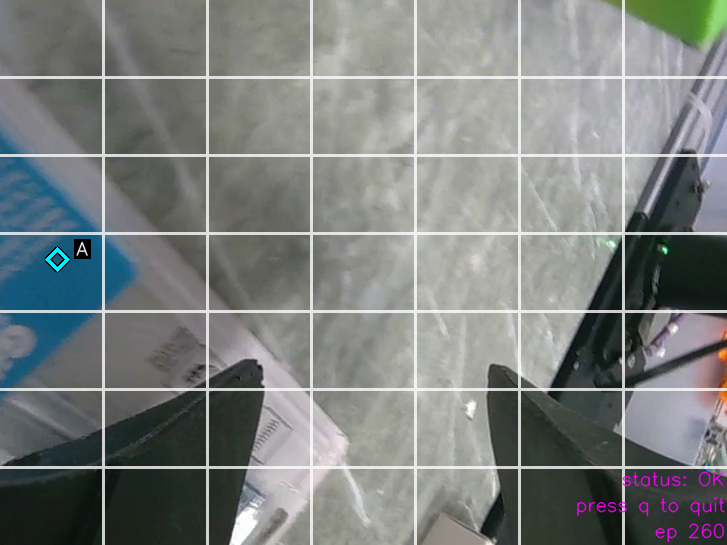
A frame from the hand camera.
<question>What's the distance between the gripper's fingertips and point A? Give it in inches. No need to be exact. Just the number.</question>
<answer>3</answer>
